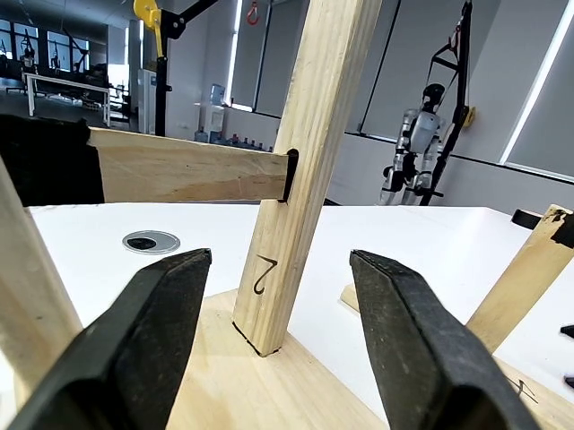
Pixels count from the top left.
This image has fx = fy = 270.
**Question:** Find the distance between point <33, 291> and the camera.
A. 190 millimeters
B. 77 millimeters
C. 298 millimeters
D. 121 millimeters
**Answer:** B

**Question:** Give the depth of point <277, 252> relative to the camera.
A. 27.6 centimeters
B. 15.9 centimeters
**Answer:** B

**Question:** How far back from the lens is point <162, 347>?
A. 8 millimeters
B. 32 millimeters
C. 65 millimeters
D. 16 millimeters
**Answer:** C

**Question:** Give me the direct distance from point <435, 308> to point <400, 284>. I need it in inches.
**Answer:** 0.4 inches

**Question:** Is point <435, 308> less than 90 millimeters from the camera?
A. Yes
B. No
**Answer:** A

